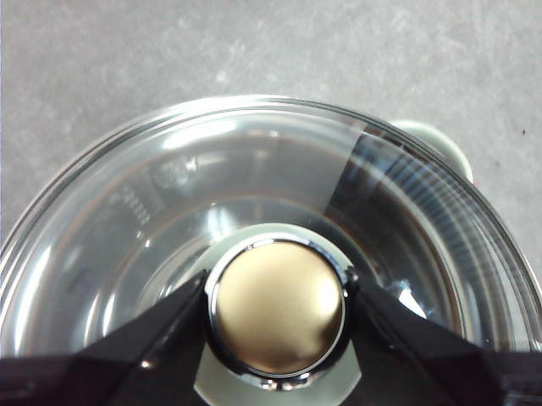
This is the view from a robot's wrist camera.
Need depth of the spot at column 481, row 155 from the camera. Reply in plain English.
The distance between the lens and the spot at column 481, row 155 is 14.9 in.
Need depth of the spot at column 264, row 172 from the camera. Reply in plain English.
The distance between the lens and the spot at column 264, row 172 is 7.5 in.
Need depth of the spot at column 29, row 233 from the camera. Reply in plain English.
The distance between the lens and the spot at column 29, row 233 is 5.9 in.
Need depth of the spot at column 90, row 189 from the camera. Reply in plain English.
The distance between the lens and the spot at column 90, row 189 is 6.5 in.
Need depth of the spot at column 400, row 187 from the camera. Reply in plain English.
The distance between the lens and the spot at column 400, row 187 is 7.3 in.
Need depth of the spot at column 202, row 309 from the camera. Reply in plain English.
The distance between the lens and the spot at column 202, row 309 is 4.8 in.
